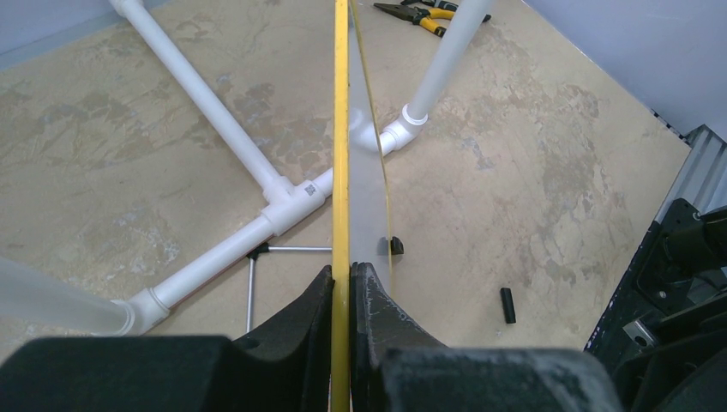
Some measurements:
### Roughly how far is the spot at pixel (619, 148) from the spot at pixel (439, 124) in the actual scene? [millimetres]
319

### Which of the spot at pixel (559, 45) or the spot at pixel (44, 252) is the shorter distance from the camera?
spot at pixel (44, 252)

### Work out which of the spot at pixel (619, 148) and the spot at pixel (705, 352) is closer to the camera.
spot at pixel (705, 352)

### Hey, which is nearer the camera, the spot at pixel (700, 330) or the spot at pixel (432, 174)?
spot at pixel (700, 330)

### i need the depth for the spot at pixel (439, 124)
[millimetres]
524

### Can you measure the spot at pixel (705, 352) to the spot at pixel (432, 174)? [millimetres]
356

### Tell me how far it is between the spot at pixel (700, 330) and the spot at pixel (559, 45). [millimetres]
638

